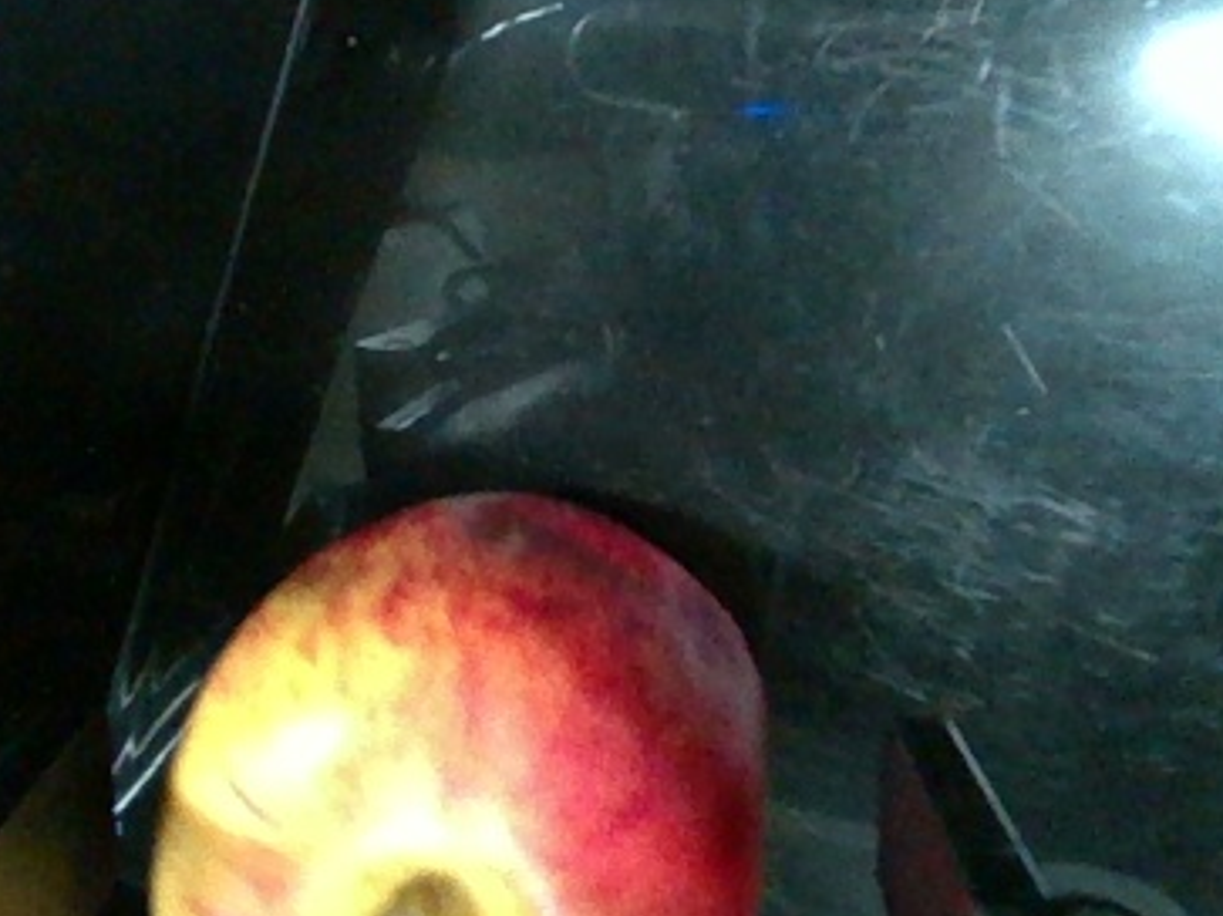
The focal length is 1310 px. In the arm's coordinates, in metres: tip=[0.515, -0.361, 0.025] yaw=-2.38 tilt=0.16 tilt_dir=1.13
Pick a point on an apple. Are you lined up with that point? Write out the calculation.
Apple: pixel (459, 853)
Spot straight below the gripper: (498, 804)
Gap right in the image ≈ 0.004 m
Gap up in the image ≈ 0.014 m (as if seen from straight overhead; perspective puts the point's pixel below the landing spot)
Image right, in the arm's axes = (cos(yaw), sin(yaw)) = (cos(-2.38), sin(-2.38)) = (-0.724, -0.690)
Image up, in the arm's axes = (-sin(yaw), cos(yaw)) = (0.690, -0.724)
Move = gap right × image right + gap up × image up = 0.004 × (-0.724, -0.690) + 0.014 × (0.690, -0.724) = (0.007, -0.013) m
New position = tip + move = (0.515, -0.361) + (0.007, -0.013) = (0.522, -0.374) m
Distance to move = √(0.007² + (-0.013)²) = 0.015 m
Lined up (within 0.02 m)? 0.015 < 0.02, so yes
